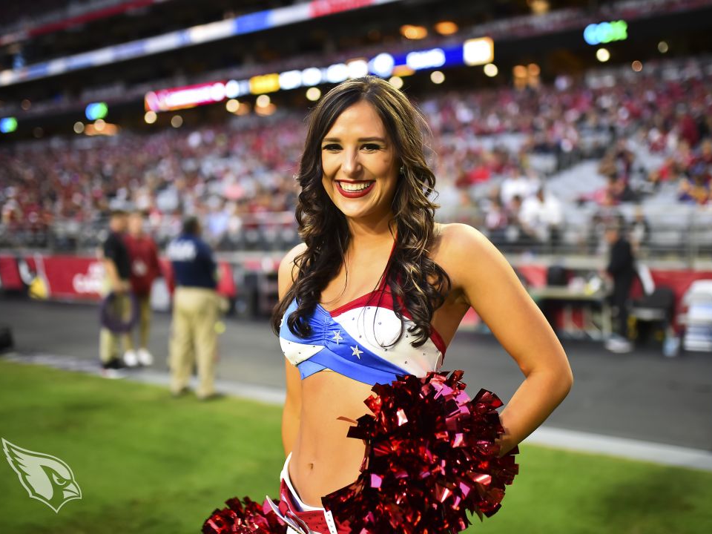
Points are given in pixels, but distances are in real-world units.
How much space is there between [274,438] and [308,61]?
565 inches

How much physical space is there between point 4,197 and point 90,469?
8.74 meters

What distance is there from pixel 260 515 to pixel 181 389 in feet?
16.3

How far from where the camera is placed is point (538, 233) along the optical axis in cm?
993

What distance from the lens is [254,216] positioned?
43.1ft

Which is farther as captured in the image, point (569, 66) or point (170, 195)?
point (170, 195)

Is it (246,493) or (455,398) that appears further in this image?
(246,493)

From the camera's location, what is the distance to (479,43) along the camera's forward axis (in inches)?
563

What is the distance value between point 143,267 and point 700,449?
5.20m

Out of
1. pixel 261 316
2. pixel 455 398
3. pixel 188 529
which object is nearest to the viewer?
pixel 455 398

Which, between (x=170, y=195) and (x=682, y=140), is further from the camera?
(x=170, y=195)

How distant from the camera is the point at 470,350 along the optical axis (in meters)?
8.10

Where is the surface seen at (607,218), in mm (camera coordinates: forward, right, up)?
(9527, 3265, 632)

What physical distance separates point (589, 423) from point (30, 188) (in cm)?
1190

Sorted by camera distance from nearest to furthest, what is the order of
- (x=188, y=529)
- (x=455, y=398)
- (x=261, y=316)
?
1. (x=455, y=398)
2. (x=188, y=529)
3. (x=261, y=316)

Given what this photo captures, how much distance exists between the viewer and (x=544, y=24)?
1494cm

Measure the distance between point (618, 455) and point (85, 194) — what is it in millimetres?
14939

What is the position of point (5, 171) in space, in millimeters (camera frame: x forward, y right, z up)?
(12272, -5744, 1563)

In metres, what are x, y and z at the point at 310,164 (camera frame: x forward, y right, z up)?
(1.41, -0.09, 0.20)

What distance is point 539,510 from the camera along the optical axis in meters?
3.52

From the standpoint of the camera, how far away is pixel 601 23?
12542 millimetres

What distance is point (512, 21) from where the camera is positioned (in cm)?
1582

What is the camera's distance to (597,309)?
8934mm
